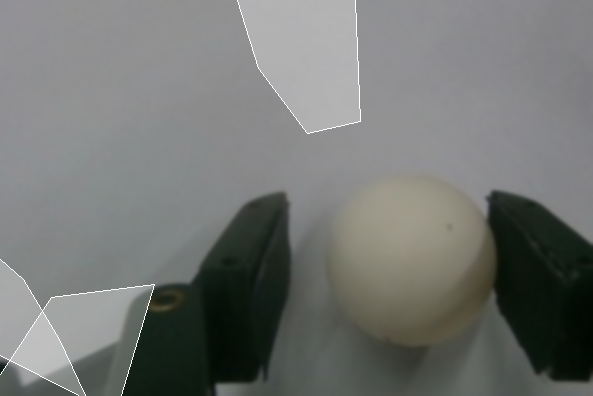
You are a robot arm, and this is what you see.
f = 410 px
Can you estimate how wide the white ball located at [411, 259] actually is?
Just about 32 mm.
